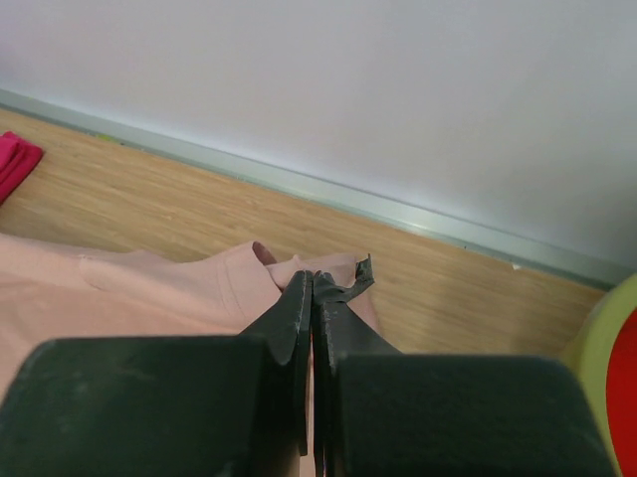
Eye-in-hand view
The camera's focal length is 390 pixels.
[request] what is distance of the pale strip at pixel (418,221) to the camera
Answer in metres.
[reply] 0.376 m, roughly.
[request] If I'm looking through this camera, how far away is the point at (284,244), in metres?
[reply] Roughly 0.373 m from the viewpoint.
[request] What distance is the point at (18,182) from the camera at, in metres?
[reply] Approximately 0.447 m.
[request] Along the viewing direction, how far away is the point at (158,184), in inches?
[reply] Roughly 16.7 in.
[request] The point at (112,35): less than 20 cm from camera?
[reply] No
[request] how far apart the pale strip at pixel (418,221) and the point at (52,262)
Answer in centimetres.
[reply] Looks like 35.4 cm.
